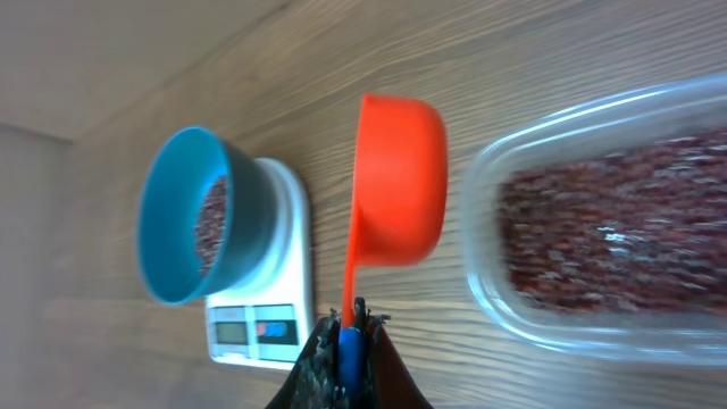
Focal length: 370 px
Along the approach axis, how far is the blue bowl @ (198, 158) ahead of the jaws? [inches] 12 in
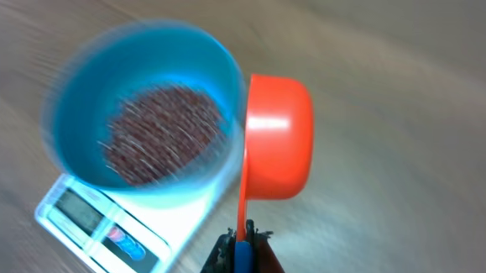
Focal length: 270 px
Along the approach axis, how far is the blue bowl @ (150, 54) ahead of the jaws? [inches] 9 in
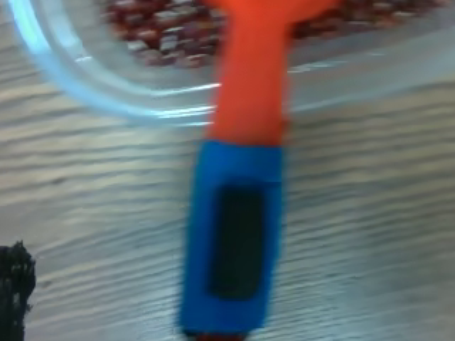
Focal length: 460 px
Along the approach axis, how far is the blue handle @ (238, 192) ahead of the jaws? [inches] 1 in
